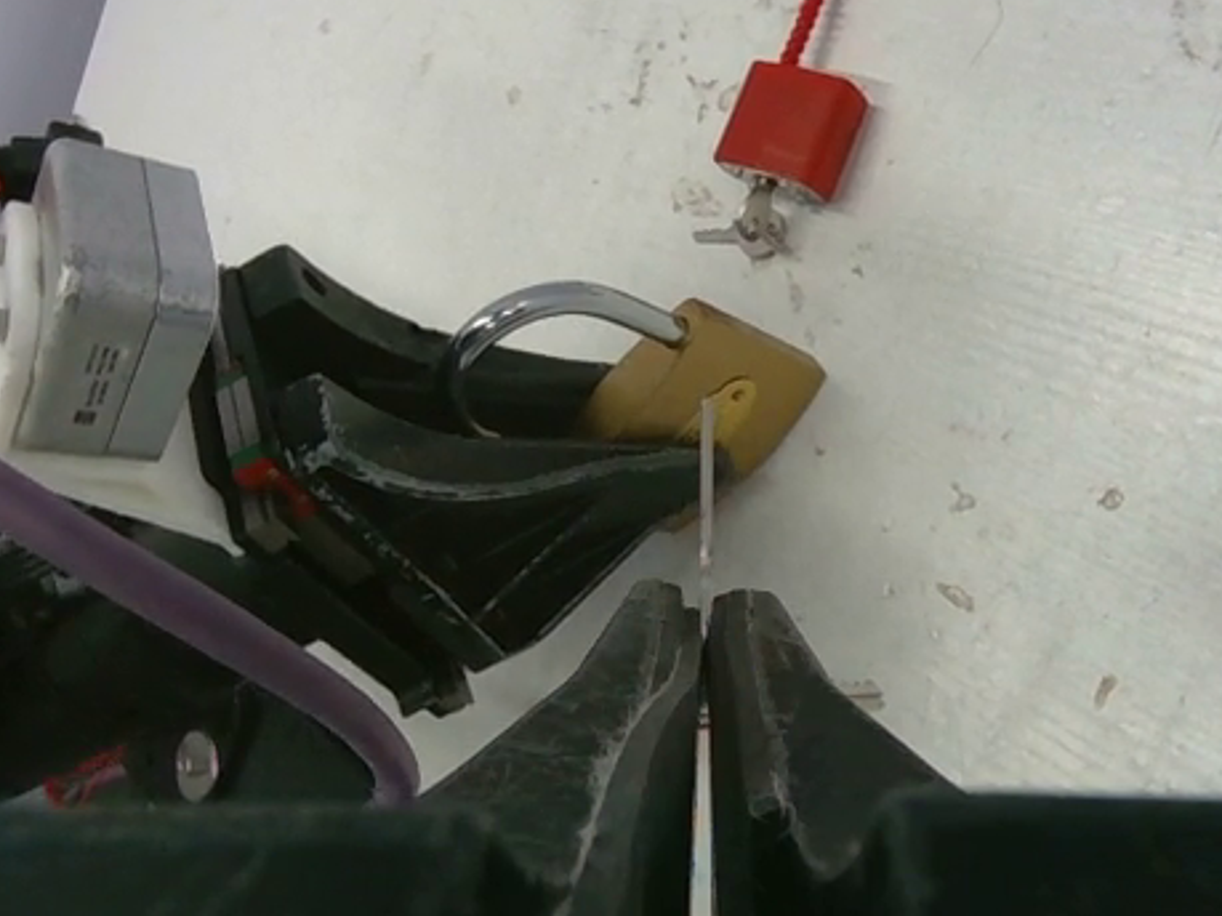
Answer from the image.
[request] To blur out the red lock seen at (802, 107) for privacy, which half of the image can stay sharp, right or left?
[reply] left
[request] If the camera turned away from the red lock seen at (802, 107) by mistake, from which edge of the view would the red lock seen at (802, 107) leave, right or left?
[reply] right
